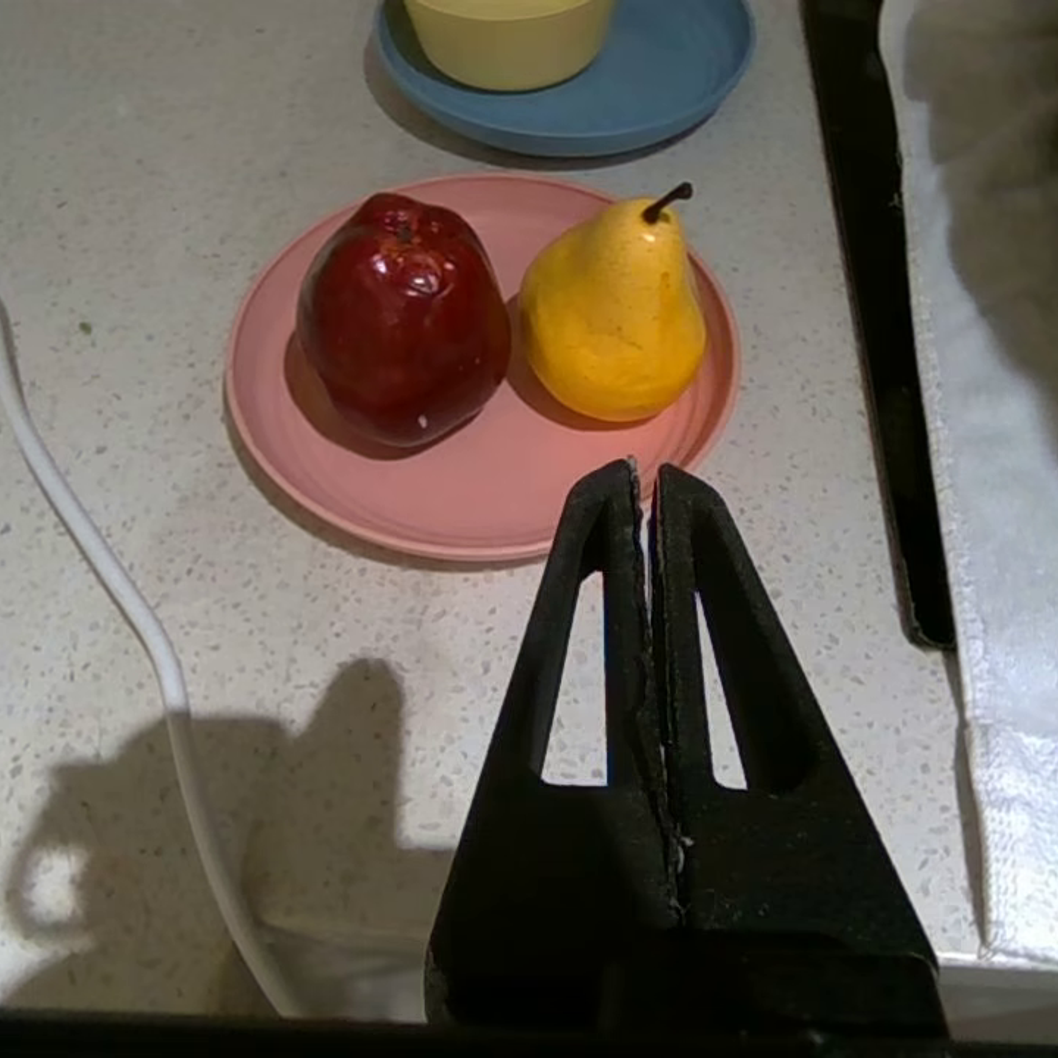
<question>Scanning the image column by column from right to left, which do you reach first, the yellow pear or the red apple?</question>
<answer>The yellow pear</answer>
<question>Would the yellow pear have to shift right in the image to move horizontally toward the red apple?</question>
<answer>No</answer>
